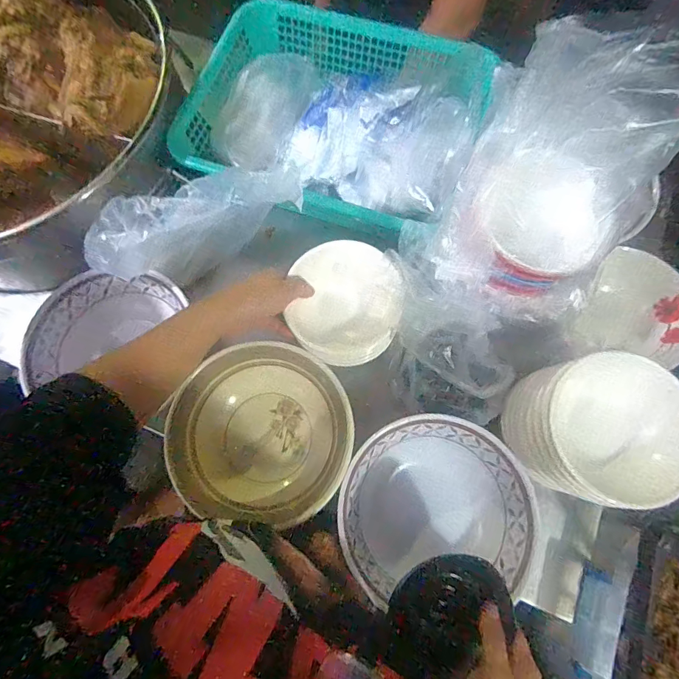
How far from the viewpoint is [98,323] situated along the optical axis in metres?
0.507

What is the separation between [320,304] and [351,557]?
0.264 meters

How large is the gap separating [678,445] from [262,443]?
40.7cm

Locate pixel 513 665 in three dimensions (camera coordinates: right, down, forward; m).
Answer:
(0.142, 0.266, 0.335)

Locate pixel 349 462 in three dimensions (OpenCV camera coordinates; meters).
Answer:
(0.011, 0.129, 0.426)

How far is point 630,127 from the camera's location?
30.5cm

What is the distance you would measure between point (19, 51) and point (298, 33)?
354 mm

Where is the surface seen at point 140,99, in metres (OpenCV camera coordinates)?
(-0.240, -0.290, 0.482)

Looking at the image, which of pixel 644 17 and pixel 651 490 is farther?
pixel 651 490

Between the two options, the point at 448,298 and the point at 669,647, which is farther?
the point at 669,647

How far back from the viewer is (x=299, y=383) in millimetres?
492

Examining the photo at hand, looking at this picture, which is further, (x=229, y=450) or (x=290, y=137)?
(x=290, y=137)

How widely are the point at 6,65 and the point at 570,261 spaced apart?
0.688 metres

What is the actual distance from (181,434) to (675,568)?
656 mm

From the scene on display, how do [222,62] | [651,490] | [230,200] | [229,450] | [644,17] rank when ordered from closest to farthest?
[644,17], [651,490], [230,200], [229,450], [222,62]

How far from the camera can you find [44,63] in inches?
19.79

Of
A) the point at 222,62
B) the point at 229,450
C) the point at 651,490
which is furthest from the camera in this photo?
the point at 222,62

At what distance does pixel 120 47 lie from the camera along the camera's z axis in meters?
0.494

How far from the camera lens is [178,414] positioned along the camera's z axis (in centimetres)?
44.9

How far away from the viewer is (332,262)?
46.2 centimetres

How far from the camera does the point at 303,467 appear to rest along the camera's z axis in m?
0.473

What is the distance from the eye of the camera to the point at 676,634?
0.529 m

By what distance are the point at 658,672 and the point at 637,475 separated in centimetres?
37.0
